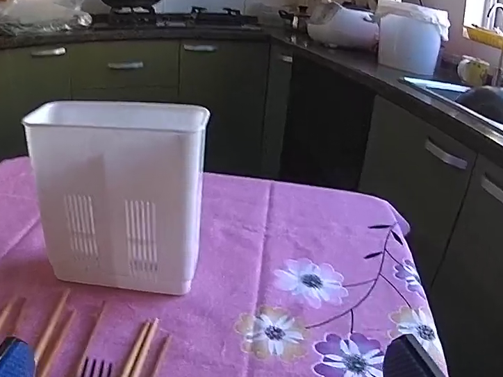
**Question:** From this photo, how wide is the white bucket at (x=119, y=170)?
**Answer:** approx. 0.136 m

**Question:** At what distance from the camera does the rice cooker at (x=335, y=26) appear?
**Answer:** approx. 1.358 m

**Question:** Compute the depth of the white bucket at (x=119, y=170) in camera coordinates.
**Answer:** approx. 0.316 m

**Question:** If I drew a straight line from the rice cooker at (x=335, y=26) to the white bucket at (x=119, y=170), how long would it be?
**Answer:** approx. 1.350 m

